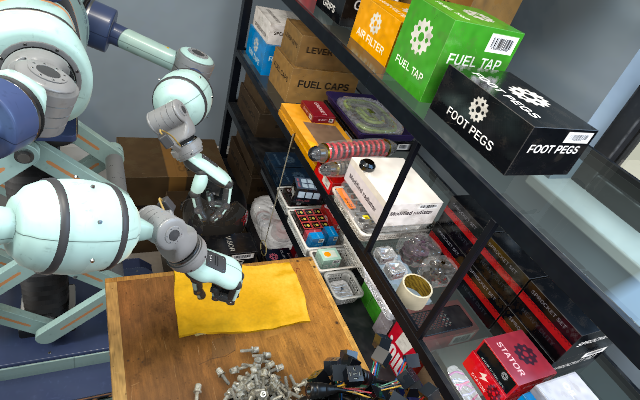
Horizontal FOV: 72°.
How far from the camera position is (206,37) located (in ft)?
6.873

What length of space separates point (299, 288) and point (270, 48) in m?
0.912

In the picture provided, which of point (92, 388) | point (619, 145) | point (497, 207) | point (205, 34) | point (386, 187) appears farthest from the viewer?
point (205, 34)

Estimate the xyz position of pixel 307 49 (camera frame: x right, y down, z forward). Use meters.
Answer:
(-0.039, -0.469, 1.386)

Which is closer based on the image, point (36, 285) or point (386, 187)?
point (386, 187)

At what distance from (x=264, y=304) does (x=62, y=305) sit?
71.5cm

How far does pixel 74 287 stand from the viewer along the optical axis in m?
1.401

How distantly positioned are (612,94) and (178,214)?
1.357 meters

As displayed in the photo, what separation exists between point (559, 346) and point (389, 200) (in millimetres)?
388

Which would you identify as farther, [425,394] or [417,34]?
[417,34]

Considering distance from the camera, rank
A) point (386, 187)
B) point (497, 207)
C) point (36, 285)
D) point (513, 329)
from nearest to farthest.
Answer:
point (497, 207), point (513, 329), point (386, 187), point (36, 285)

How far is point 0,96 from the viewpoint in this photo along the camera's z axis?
0.594 m

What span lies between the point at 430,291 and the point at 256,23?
118.9 cm

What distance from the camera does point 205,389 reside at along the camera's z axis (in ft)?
2.492

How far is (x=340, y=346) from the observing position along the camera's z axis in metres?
0.904

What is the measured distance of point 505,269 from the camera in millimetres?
853

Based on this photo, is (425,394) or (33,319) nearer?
(425,394)

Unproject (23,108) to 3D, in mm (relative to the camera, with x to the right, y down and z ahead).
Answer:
(-415, -128, 622)

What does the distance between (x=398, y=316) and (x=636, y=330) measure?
0.434 m

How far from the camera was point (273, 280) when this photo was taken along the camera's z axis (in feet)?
3.243

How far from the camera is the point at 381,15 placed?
981mm

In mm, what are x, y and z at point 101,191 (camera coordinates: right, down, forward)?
(-272, -11, 553)

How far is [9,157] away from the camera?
87.3 centimetres
